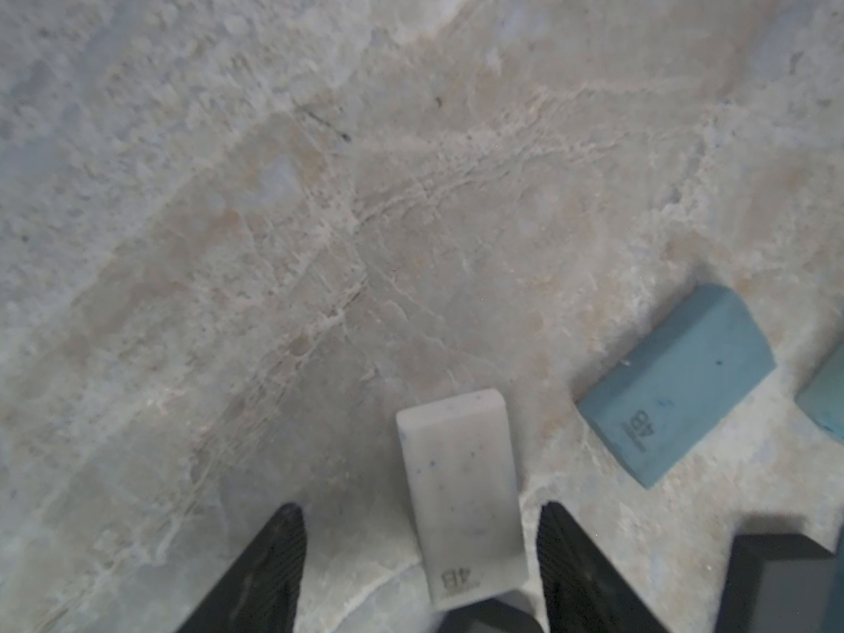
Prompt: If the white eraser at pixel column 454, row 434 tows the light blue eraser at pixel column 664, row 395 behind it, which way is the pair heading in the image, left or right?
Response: Left

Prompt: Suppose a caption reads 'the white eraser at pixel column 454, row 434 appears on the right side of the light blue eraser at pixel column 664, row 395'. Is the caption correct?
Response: No

